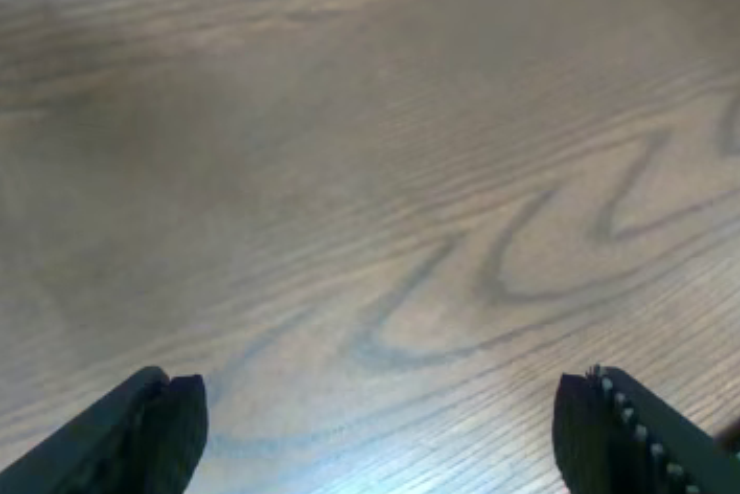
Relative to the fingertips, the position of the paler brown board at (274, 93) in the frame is higher.
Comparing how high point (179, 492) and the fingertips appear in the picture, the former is lower.
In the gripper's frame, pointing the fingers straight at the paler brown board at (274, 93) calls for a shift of 74 millimeters left and 88 millimeters down.
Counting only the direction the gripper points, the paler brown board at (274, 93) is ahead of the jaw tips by 369 millimeters.
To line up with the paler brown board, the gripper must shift left.
